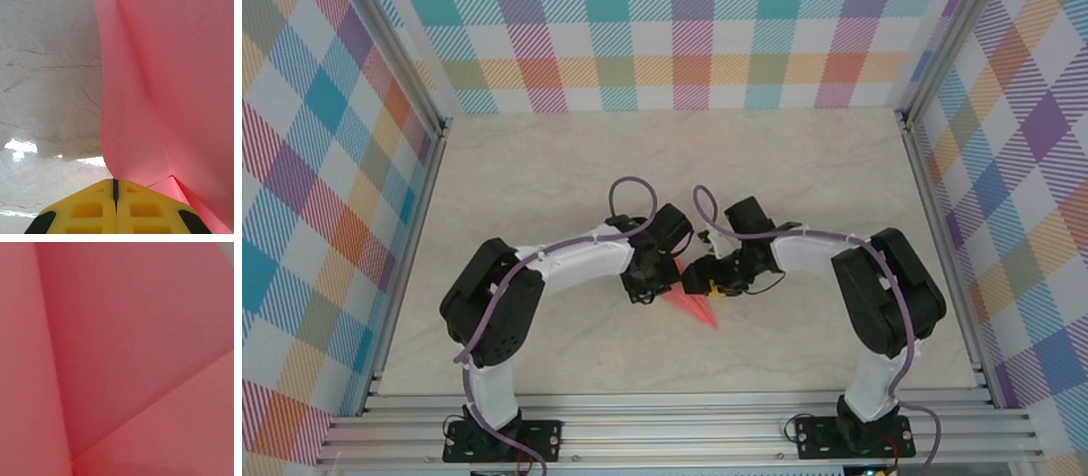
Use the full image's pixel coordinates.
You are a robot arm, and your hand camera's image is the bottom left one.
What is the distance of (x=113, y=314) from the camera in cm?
10.1

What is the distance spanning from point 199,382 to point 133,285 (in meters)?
0.024

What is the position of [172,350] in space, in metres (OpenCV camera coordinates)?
(0.011, -0.001, 0.095)

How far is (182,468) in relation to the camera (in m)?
0.097

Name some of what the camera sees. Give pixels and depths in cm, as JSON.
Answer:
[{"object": "folded paper plane", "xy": [97, 357], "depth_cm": 10.5}]

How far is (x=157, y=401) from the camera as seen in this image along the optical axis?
98 millimetres

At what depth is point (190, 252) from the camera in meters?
0.092

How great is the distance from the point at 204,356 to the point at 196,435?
0.052 ft

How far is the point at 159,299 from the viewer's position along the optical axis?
9.6 centimetres

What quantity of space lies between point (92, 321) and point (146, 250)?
0.061 ft

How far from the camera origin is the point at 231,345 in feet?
0.296

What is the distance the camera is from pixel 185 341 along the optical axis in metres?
0.094

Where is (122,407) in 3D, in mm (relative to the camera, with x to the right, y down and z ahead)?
(1, 11, 103)

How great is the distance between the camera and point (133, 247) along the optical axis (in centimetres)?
9.8
